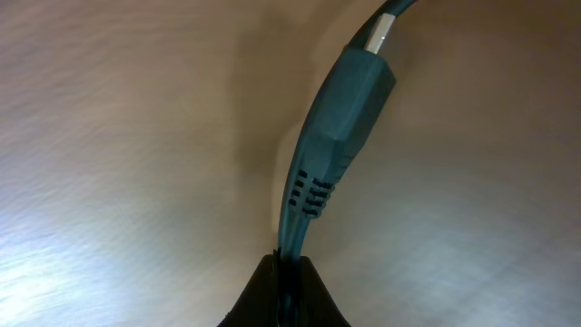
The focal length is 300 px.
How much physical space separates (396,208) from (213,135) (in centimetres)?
6.9

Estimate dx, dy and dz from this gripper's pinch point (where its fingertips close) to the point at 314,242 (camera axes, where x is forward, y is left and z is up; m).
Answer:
(0.009, -0.010, 0.007)

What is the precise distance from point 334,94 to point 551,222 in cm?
10.5

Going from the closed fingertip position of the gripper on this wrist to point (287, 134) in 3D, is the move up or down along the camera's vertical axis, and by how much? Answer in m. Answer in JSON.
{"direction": "up", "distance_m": 0.044}

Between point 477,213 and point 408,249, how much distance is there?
2.9 centimetres

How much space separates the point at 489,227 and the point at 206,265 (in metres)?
0.10

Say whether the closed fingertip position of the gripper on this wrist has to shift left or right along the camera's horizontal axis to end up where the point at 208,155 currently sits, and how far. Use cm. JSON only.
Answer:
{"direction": "left", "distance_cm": 2.7}

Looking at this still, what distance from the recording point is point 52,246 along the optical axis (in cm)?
9.7

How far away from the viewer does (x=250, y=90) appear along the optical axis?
10.0 cm

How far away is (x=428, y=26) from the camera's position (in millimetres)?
104

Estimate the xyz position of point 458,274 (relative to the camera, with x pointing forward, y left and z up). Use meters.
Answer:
(0.109, -0.064, -0.042)

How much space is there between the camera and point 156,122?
9.8cm

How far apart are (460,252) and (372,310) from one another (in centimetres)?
3.9

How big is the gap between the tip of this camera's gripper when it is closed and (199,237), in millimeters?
32

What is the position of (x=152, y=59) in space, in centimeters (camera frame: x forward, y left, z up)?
(9.7, 4.5, 3.4)

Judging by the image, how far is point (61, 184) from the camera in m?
0.10

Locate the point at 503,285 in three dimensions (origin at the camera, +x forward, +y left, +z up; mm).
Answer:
(110, -82, -46)

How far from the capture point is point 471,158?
4.22 inches

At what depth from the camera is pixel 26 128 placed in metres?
0.10

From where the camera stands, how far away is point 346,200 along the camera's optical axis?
0.342 feet

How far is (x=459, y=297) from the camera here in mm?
109

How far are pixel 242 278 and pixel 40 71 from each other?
0.314 feet
